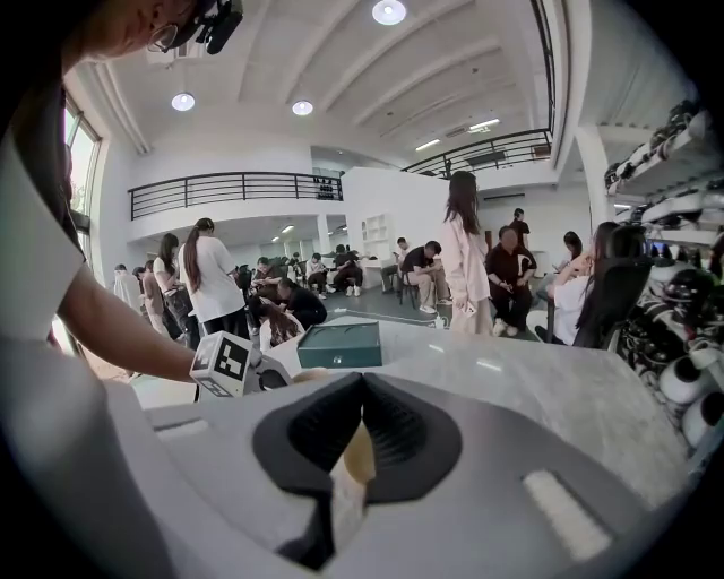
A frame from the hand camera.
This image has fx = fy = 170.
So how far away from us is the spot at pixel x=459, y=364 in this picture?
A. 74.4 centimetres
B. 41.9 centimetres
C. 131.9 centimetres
B.
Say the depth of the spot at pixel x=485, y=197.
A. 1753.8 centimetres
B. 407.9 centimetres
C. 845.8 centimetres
B.
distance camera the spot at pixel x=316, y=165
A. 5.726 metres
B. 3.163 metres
A.
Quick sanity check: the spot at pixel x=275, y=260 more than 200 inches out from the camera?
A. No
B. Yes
A.
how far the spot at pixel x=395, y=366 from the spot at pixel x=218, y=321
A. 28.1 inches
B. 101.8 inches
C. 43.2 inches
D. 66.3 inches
D.
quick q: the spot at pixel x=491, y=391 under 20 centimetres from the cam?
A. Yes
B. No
B.
